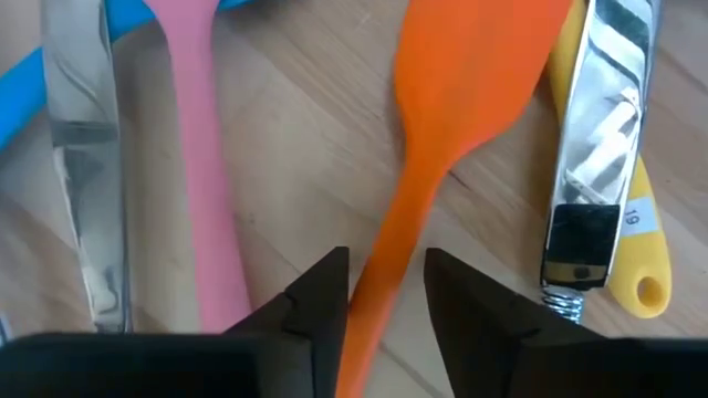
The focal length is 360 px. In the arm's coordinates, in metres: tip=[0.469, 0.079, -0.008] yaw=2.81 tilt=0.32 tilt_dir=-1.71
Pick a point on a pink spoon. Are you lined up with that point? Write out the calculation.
Pink spoon: pixel (200, 166)
Where the gripper would land: (389, 261)
Offset right in the image ≈ -0.053 m
Offset up in the image ≈ 0.028 m
Image right, in the arm's axes = (cos(yaw), sin(yaw)) = (cos(2.81), sin(2.81)) = (-0.946, 0.326)
Image up, in the arm's axes = (-sin(yaw), cos(yaw)) = (-0.326, -0.946)
Move = offset right × image right + offset up × image up = -0.053 × (-0.946, 0.326) + 0.028 × (-0.326, -0.946) = (0.041, -0.044) m
Target = tip + move = (0.469, 0.079) + (0.041, -0.044) = (0.510, 0.035) m
Length of the move = √(0.041² + (-0.044)²) = 0.060 m
Lined up (within 0.02 m)? 0.060 ≥ 0.02, so no
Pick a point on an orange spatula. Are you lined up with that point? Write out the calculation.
Orange spatula: pixel (465, 101)
Where the gripper would land: (389, 261)
Offset right in the image ≈ 0.020 m
Offset up in the image ≈ 0.047 m
Image right, in the arm's axes = (cos(yaw), sin(yaw)) = (cos(2.81), sin(2.81)) = (-0.946, 0.326)
Image up, in the arm's axes = (-sin(yaw), cos(yaw)) = (-0.326, -0.946)
Move = offset right × image right + offset up × image up = 0.020 × (-0.946, 0.326) + 0.047 × (-0.326, -0.946) = (-0.034, -0.038) m
Target = tip + move = (0.469, 0.079) + (-0.034, -0.038) = (0.435, 0.041) m
Length of the move = √((-0.034)² + (-0.038)²) = 0.051 m
Lined up (within 0.02 m)? 0.051 ≥ 0.02, so no
